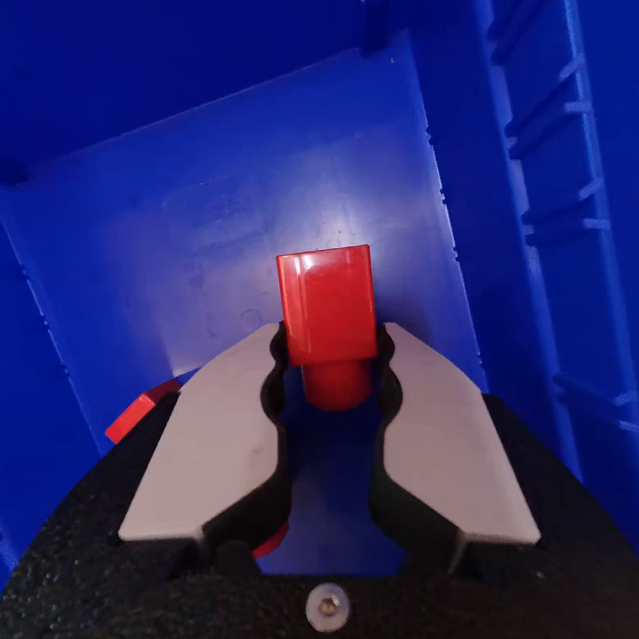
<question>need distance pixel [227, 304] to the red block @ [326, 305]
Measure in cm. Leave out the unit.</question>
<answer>5.8</answer>
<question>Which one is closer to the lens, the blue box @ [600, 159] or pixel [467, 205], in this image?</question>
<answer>blue box @ [600, 159]</answer>
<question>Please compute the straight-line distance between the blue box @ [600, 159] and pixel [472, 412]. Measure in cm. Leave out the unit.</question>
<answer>5.8</answer>
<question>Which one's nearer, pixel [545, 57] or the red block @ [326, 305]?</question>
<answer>pixel [545, 57]</answer>
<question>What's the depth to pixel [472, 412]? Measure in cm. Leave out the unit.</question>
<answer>8.3</answer>
